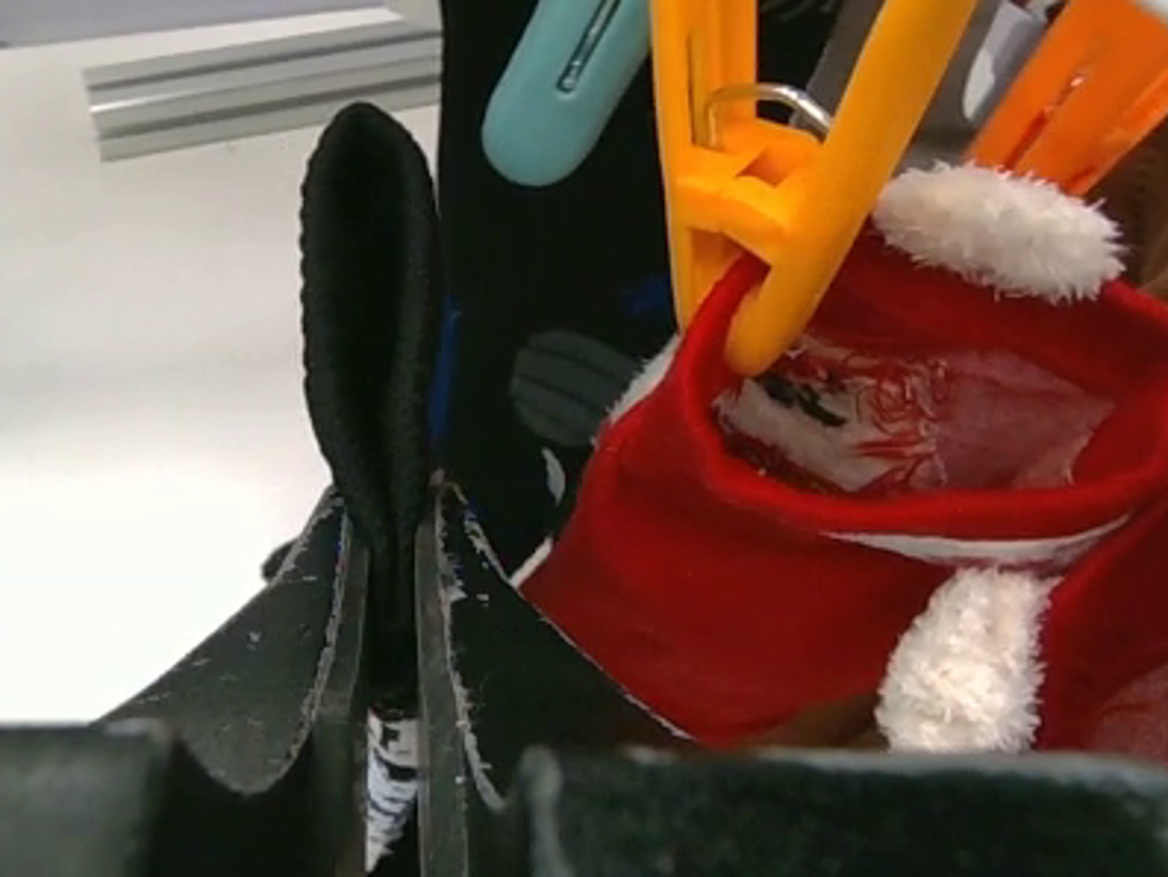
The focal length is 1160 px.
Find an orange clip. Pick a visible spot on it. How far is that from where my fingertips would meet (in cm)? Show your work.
Where the fingertips would meet: at (400, 508), depth ≈ 14.9 cm
Orange clip: at (1113, 69), depth ≈ 16.4 cm
Ahead = object depth − fingertip depth = 16.4 − 14.9 = 1.5 cm
Right of the fingertips ≈ 10.2 cm
Down from the fingertips ≈ -6.1 cm
Total distance = √(ahead² + right² + down²) = √(1.5² + 10.2² + (-6.1)²) = 12.0 cm
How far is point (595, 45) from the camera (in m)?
0.15
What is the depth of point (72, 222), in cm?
64.9
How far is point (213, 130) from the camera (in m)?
0.69
